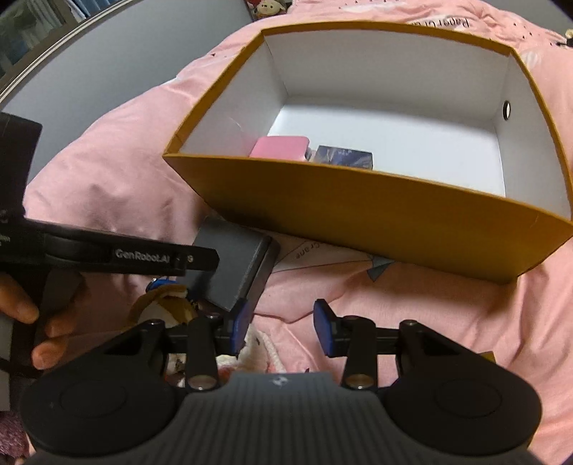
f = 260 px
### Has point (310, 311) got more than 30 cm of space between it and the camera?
no

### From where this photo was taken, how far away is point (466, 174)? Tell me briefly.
22.0 cm, roughly.

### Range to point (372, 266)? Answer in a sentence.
The depth is 20.2 cm.

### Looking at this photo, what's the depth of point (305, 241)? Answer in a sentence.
I'd say 22.9 cm.

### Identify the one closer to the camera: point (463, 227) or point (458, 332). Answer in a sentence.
Point (463, 227) is nearer.

